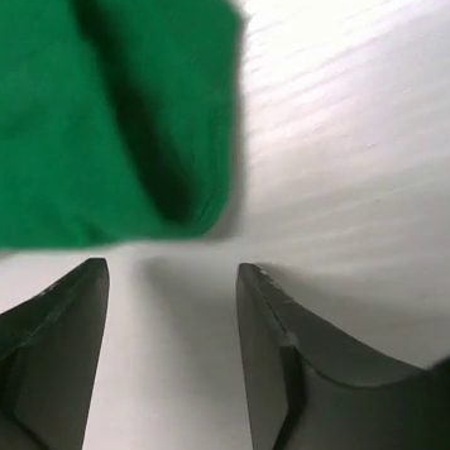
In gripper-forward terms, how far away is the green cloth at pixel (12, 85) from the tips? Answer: About 61 mm.
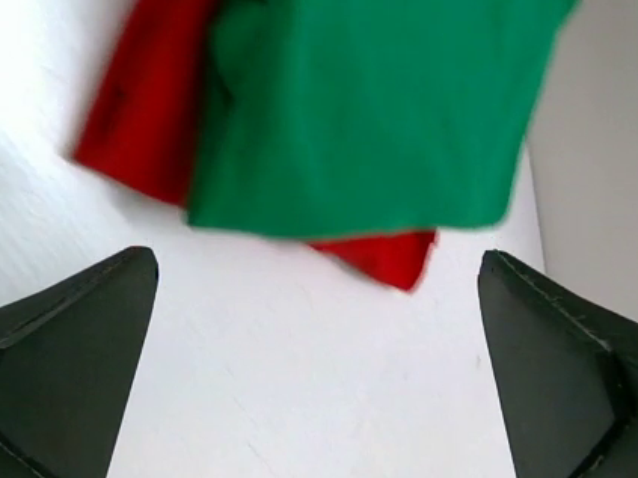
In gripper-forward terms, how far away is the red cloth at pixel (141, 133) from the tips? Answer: About 69 mm.
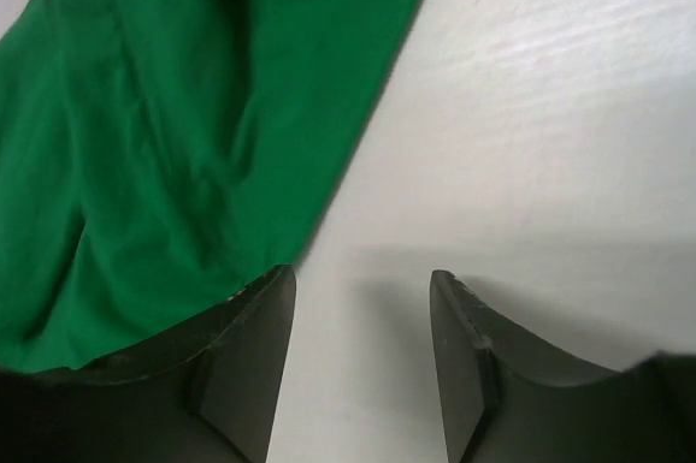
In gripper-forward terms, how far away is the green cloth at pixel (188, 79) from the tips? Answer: About 78 mm.
